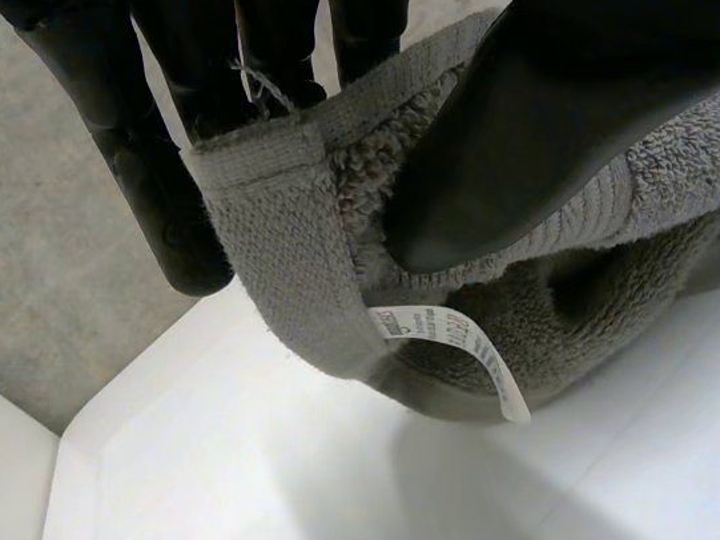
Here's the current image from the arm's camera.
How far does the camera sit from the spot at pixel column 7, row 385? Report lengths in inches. 23.1 inches
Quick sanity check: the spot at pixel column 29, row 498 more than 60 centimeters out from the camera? no
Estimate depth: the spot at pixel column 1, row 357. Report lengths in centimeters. 58.1 centimeters
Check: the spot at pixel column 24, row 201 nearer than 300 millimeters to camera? no
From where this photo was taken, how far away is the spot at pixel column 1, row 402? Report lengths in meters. 0.570 meters
